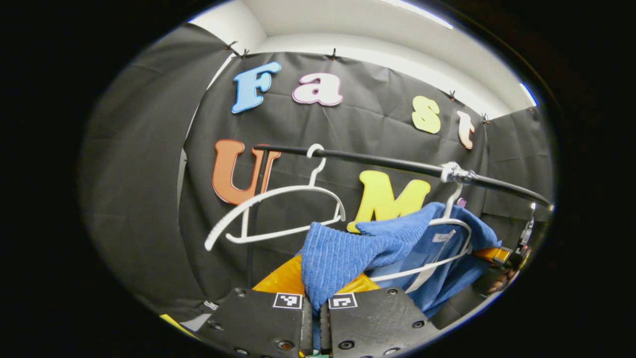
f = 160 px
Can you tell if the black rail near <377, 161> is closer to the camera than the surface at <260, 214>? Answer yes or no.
Yes.

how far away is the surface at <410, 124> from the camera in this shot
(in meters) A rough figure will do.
Approx. 0.59 m.

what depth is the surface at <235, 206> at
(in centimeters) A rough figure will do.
Approx. 57 cm.

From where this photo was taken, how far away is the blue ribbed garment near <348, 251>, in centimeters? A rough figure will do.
Approx. 10 cm.

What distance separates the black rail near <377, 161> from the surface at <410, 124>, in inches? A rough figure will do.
Approx. 22 in.

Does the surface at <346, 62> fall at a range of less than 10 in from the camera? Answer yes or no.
No.

